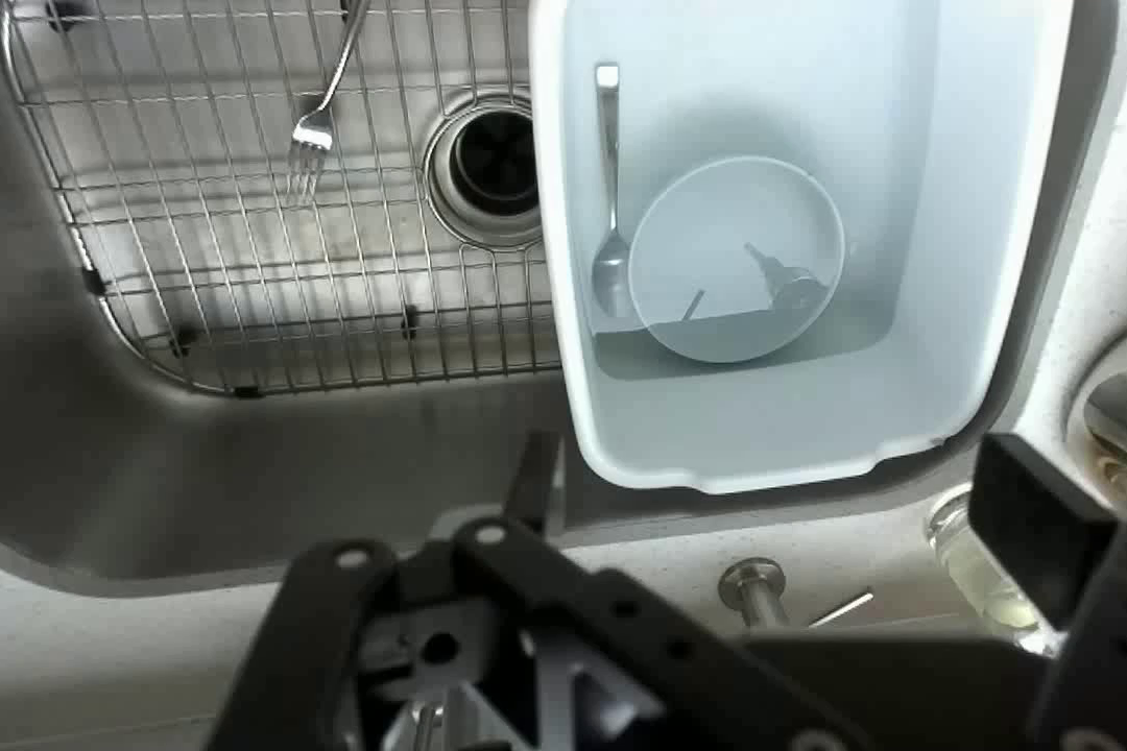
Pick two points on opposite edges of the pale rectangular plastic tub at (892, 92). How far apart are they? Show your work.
Actual size ≈ 28.2 cm
Edge pixels: (547, 246), (1025, 246)
Apparent size = 1025 - 547 = 478 px
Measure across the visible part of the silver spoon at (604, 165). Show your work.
Actual size ≈ 18.9 cm
Edge pixels: (598, 65), (614, 316)
Apparent size = √((614 - 598)² + (316 - 65)²) = 252 px
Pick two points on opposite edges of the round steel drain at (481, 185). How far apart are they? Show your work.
Actual size ≈ 12.1 cm
Edge pixels: (473, 101), (487, 248)
Apparent size = √((487 - 473)² + (248 - 101)²) = 148 px
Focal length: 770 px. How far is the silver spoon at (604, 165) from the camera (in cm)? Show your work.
Distance from the camera = focal length · actual size / apparent size = 770 · 18.9 / 252 = 57.7 cm
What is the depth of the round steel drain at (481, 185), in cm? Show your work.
Distance from the camera = focal length · actual size / apparent size = 770 · 12.1 / 148 = 63.0 cm
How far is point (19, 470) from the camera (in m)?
0.514
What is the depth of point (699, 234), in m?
0.575
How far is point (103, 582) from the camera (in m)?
0.503
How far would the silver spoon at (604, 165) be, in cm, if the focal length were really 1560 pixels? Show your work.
Distance from the camera = focal length · actual size / apparent size = 1560 · 18.9 / 252 = 117.0 cm
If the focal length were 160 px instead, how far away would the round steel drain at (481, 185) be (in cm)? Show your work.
Distance from the camera = focal length · actual size / apparent size = 160 · 12.1 / 148 = 13.1 cm
